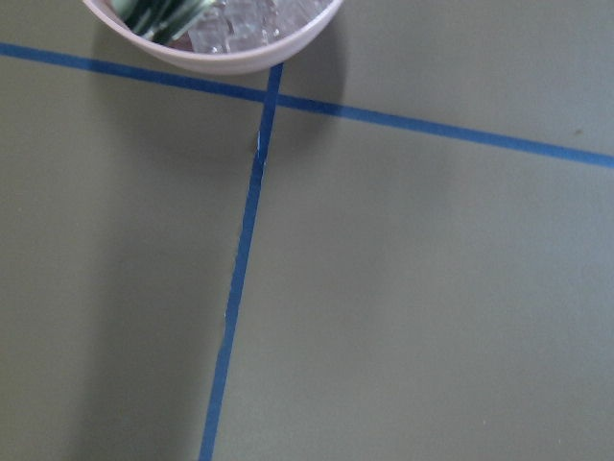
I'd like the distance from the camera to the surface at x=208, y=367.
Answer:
About 352 mm from the camera.
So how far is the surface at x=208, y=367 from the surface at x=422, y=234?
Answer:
Estimated: 203 mm.
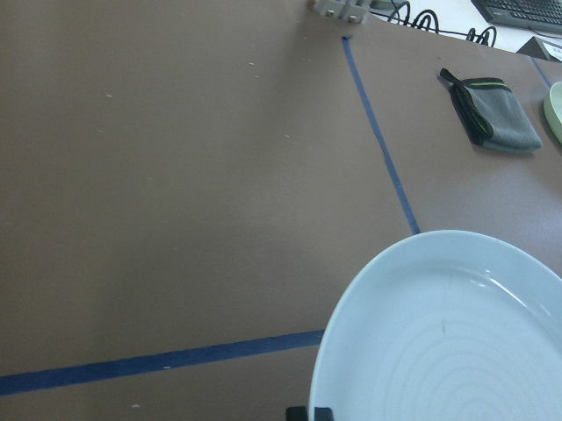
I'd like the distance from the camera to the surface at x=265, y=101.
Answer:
About 396 mm from the camera.
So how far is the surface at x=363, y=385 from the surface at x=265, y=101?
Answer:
Estimated: 286 mm.
